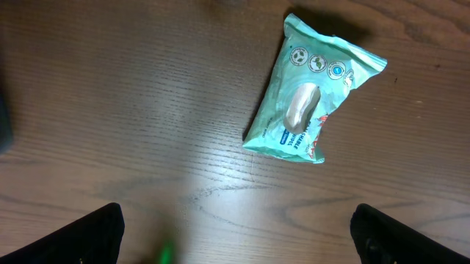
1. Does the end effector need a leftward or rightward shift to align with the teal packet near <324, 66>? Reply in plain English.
Relative to the gripper, the teal packet near <324, 66> is on the right.
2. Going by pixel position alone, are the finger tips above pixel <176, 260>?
Yes.
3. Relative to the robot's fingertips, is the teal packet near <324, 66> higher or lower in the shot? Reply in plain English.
In the shot, the teal packet near <324, 66> appears higher than the robot's fingertips.
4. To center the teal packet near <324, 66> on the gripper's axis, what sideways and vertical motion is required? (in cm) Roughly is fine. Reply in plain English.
The alignment correction needed for the teal packet near <324, 66> in the gripper's own frame is 7cm to the right and 4cm up.
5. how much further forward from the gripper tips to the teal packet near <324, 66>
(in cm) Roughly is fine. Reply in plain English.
The along-axis distance from the fingertips to the teal packet near <324, 66> works out to 11cm.
